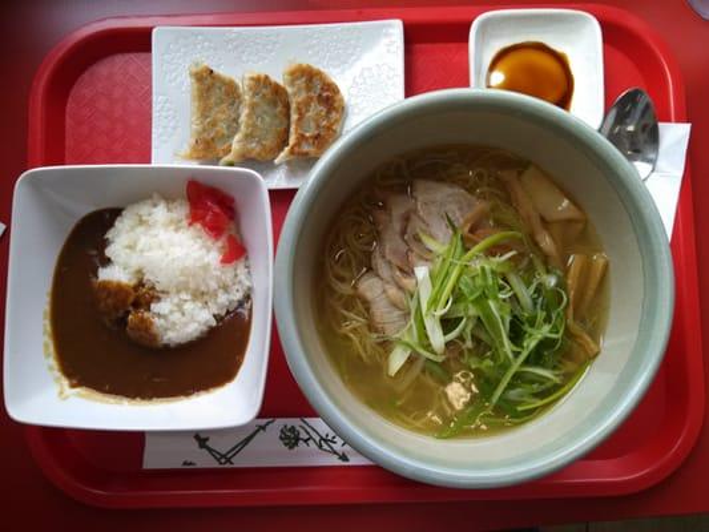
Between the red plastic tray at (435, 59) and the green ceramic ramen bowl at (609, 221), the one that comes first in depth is the green ceramic ramen bowl.
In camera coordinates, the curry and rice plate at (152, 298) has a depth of 0.576m.
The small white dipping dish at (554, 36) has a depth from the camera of 0.615m.
